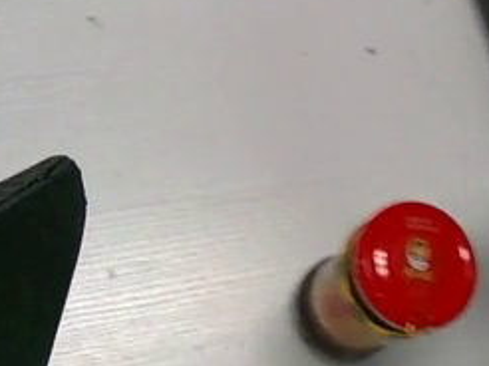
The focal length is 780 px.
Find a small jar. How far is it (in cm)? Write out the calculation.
Location: (400, 281)
Edges: (362, 228), (405, 337)
Apparent size = √((405 - 362)² + (337 - 228)²) = 117 px
True size ≈ 5.6 cm
Distance = focal length × true size / apparent size = 780 × 5.6 / 117 = 37.3 cm
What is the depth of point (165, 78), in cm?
54.4
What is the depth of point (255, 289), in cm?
49.7
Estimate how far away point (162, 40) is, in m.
0.556
